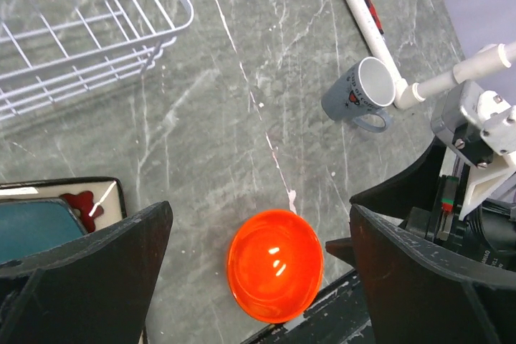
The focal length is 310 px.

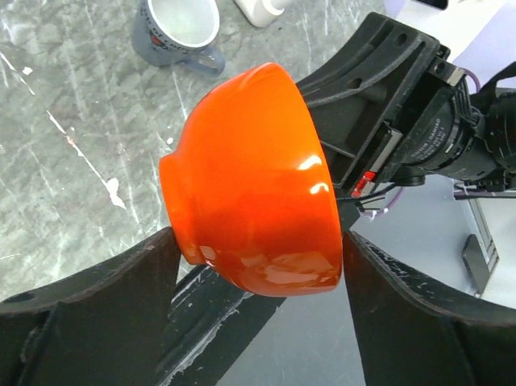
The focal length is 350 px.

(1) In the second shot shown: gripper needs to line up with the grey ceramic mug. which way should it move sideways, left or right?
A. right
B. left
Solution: B
